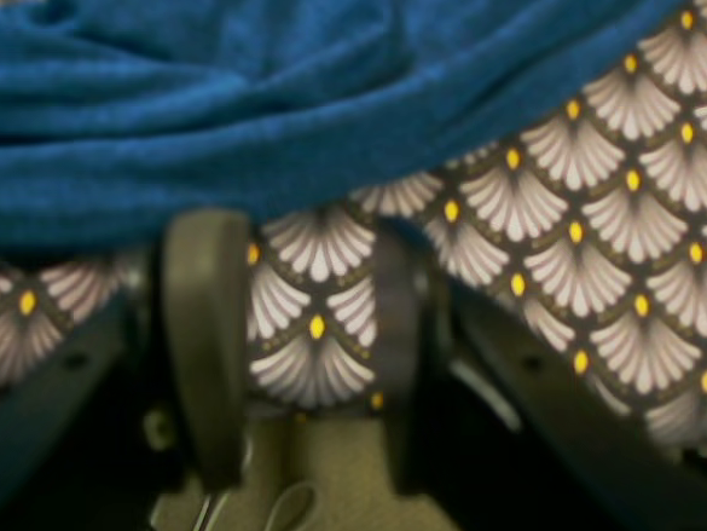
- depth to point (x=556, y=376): 8.1 centimetres.
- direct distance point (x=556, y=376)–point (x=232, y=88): 12.7 centimetres.
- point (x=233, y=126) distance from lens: 17.6 centimetres.
